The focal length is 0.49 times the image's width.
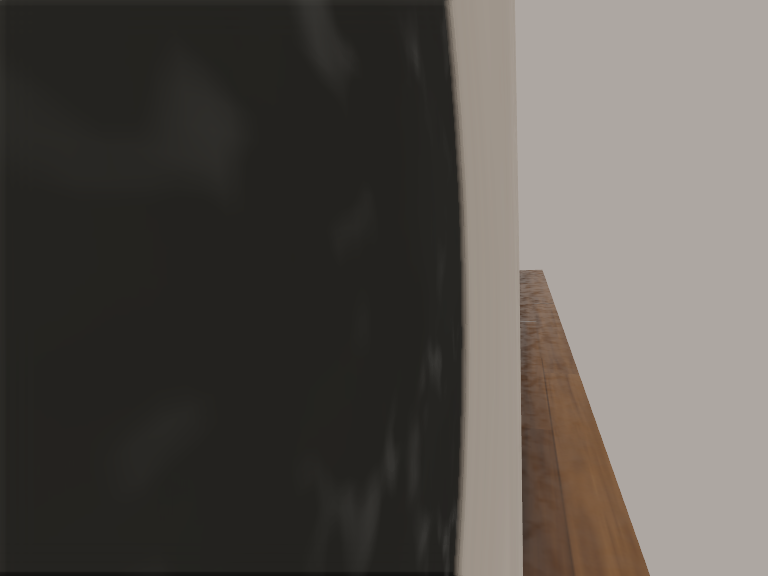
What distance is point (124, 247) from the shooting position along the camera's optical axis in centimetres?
5.5

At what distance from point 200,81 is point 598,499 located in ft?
2.816

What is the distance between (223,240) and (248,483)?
0.161ft

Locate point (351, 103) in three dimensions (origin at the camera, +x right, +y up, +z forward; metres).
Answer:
(-0.011, 0.062, 0.130)

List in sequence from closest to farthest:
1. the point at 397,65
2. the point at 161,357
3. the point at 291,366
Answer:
the point at 161,357
the point at 291,366
the point at 397,65

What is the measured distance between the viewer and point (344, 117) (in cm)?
12.5

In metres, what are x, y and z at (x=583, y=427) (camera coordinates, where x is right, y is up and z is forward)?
(0.471, -0.329, 0.914)

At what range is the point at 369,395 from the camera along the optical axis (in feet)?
0.465

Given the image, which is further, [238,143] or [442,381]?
[442,381]

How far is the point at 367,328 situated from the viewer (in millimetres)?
141

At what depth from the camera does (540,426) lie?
93.3cm

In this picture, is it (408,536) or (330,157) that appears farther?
(408,536)

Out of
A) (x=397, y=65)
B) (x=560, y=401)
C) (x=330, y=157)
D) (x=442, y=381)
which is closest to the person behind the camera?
(x=330, y=157)

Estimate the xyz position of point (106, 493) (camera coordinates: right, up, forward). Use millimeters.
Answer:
(-37, -27, 52)

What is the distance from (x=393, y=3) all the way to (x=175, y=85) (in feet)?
0.507

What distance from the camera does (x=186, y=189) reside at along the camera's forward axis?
0.065m

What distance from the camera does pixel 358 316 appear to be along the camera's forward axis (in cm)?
13.3

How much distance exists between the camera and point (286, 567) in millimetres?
91

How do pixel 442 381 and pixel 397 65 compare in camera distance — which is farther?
pixel 442 381

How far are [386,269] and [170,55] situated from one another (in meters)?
0.110

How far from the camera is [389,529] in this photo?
0.160m

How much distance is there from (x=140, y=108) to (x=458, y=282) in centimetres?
31.2

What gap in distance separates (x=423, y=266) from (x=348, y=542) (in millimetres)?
142
